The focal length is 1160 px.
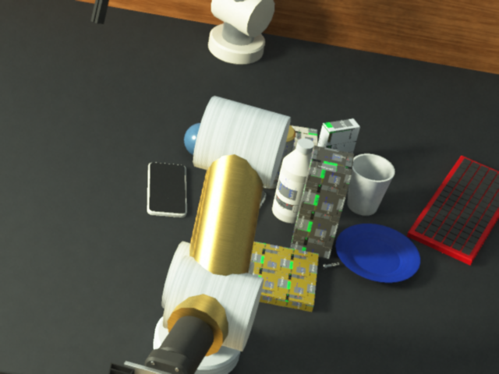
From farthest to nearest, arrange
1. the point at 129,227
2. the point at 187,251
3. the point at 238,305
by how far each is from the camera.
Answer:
the point at 129,227 > the point at 187,251 > the point at 238,305

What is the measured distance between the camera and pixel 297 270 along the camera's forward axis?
6.722 feet

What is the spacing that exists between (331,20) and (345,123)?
1.437 ft

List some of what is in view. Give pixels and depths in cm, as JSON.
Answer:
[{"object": "plate", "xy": [377, 252], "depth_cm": 214.0}, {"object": "cup", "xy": [369, 183], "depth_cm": 216.2}]

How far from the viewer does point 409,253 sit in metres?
2.139

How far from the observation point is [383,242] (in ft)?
7.098

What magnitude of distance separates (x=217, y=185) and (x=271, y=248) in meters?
0.456

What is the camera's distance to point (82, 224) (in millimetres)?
2079

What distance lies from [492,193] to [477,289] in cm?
27.6

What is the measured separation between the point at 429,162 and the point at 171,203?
1.889 feet

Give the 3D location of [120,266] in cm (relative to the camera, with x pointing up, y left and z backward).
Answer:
(-13.8, 22.3, -201.1)

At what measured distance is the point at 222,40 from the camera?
2564mm

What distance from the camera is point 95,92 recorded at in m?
2.399

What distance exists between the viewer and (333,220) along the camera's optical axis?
2.055 m

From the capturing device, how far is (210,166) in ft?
5.521

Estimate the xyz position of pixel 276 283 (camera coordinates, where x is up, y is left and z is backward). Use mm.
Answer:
(-167, -47, -2016)

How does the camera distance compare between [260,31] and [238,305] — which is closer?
[238,305]
